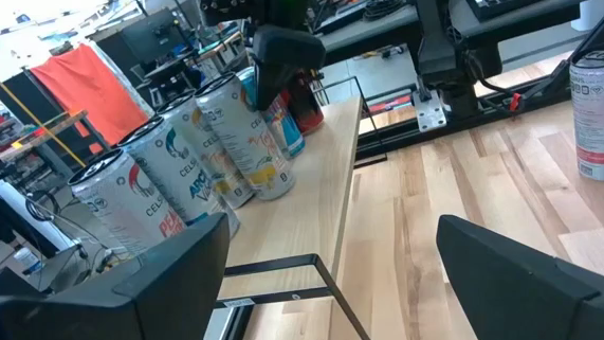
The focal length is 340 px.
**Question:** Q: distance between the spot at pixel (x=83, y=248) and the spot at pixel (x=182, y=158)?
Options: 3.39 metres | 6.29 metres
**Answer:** 3.39 metres

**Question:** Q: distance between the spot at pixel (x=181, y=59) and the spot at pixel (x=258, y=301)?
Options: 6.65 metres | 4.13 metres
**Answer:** 4.13 metres

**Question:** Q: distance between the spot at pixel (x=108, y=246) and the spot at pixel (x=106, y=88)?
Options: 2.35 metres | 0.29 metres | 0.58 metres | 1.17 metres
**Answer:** 2.35 metres

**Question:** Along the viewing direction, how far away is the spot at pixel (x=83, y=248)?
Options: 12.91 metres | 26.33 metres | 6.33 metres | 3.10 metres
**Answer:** 3.10 metres

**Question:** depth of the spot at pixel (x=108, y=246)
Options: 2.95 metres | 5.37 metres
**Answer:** 2.95 metres

